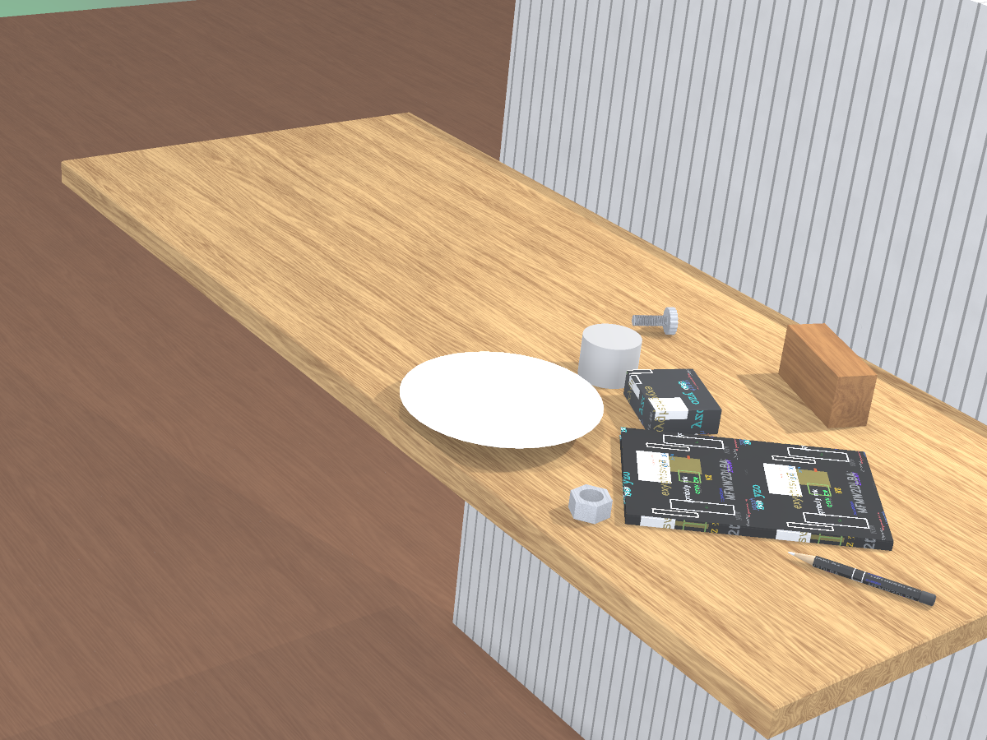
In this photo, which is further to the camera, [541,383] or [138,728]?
[138,728]

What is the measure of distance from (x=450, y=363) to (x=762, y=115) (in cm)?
64.2

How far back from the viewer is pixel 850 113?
194.7cm

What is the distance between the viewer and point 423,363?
161.4 centimetres

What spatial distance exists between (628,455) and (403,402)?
0.209m

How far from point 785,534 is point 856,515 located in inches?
2.97

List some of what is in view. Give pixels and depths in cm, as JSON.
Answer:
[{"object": "book", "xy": [751, 489], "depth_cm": 148.2}, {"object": "nut", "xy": [590, 504], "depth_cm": 141.8}]

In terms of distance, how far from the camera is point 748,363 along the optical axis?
5.675 ft

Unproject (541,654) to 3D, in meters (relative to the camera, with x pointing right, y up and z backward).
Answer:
(0.076, -0.449, -2.677)

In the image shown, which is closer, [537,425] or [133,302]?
[537,425]

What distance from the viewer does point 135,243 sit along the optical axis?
416.7 cm

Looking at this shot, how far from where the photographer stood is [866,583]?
4.518ft

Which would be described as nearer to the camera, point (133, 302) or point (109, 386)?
point (109, 386)

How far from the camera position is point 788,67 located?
200.8 centimetres

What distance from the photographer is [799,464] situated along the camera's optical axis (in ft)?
5.023

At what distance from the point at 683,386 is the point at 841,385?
0.147 m

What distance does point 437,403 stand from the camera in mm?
1577

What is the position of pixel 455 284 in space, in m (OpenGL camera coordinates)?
(-0.041, 0.093, -1.839)
